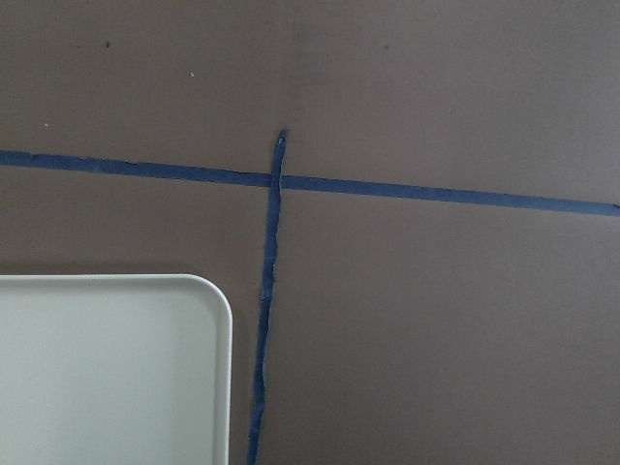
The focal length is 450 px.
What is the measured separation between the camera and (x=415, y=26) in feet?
1.170

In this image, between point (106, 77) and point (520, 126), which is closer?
point (106, 77)

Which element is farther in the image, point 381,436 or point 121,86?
point 381,436

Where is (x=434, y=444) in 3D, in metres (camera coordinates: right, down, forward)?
(0.097, 0.163, 0.351)

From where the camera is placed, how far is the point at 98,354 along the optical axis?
0.309 meters

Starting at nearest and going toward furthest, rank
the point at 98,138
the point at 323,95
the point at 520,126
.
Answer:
the point at 98,138 < the point at 323,95 < the point at 520,126

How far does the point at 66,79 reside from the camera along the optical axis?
1.024ft

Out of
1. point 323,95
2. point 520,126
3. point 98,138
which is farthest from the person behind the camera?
point 520,126

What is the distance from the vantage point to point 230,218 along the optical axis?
32.9 centimetres

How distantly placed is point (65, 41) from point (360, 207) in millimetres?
241

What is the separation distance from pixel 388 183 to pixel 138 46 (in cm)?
20.9

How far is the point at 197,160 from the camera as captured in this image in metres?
0.326

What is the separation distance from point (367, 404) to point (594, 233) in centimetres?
23.8

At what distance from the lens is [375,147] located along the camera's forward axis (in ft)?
1.144

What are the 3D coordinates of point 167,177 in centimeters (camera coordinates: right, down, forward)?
(-10.2, -4.1, 32.2)

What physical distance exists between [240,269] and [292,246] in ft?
0.136

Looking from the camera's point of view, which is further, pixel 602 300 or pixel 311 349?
pixel 602 300

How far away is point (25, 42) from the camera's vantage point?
30.8 centimetres

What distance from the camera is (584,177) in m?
0.379

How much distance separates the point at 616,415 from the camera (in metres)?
0.379

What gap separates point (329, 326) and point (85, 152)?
214 mm

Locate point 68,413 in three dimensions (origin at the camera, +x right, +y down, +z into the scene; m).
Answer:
(-0.165, 0.121, 0.305)

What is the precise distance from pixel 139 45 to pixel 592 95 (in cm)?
36.8
